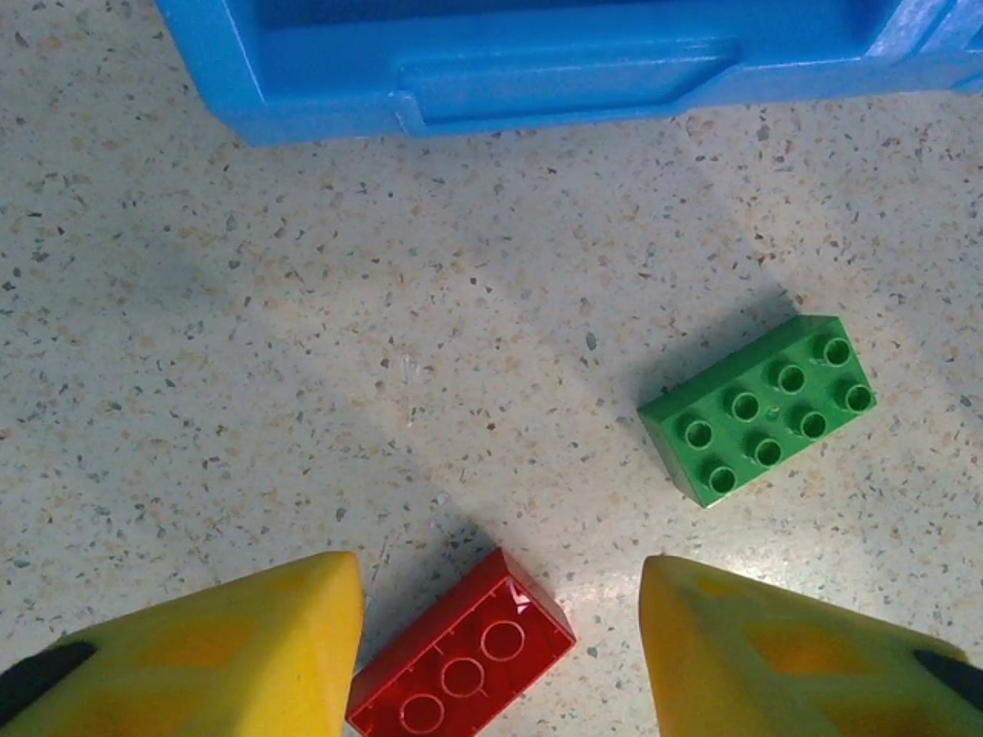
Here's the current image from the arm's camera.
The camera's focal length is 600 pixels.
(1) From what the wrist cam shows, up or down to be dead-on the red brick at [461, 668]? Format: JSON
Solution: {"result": "down"}
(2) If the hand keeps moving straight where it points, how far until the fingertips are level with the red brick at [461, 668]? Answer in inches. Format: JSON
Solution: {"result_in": 1.9}
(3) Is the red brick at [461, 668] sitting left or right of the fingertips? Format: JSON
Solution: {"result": "left"}
